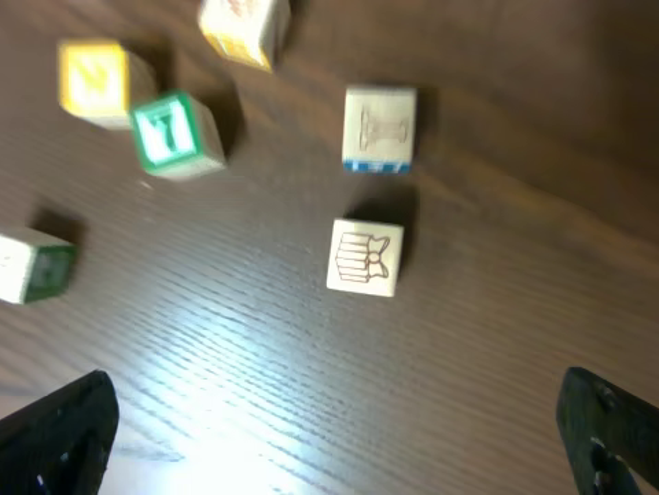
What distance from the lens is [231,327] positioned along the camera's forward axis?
0.231 metres

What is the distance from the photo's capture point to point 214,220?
0.229 metres

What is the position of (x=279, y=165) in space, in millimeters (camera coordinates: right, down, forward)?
(-25, -41, 224)

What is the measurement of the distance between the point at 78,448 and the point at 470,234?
18.1 cm

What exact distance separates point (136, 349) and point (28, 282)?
0.202 ft

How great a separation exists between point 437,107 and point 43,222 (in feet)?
0.707

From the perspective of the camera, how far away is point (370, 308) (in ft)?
0.731

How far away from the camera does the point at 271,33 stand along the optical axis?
7.94 inches

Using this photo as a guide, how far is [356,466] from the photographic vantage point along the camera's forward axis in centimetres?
22.7

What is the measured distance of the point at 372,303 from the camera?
223 millimetres

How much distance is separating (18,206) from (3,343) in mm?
76

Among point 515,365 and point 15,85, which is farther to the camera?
point 15,85

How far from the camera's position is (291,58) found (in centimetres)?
22.1

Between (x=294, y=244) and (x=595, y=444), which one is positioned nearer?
(x=595, y=444)

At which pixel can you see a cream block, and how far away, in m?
(365,257), 0.193 m

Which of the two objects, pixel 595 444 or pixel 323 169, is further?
pixel 323 169

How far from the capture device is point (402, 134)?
187 millimetres

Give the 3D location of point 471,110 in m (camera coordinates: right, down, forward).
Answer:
(0.068, -0.066, 0.213)
